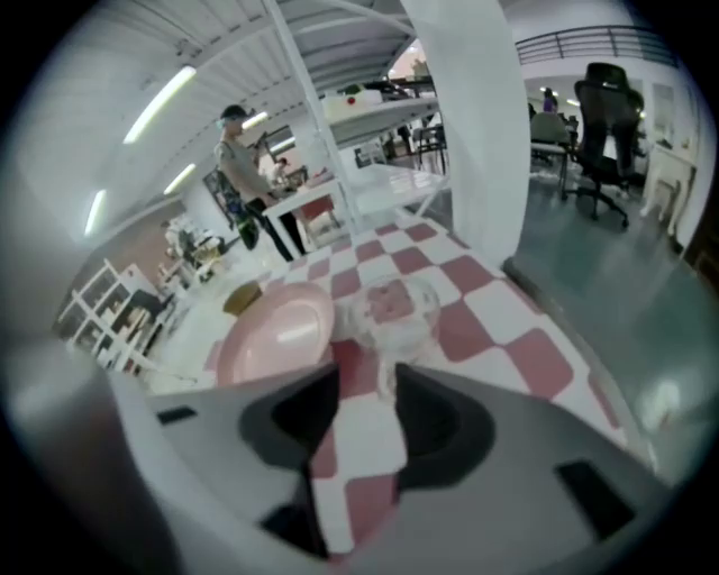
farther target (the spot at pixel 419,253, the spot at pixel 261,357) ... spot at pixel 419,253
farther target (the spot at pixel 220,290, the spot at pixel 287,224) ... spot at pixel 220,290
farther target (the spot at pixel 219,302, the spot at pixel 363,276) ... spot at pixel 219,302
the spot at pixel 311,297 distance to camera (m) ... 0.316
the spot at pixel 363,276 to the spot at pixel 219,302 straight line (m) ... 2.788
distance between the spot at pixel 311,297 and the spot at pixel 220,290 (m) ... 3.117
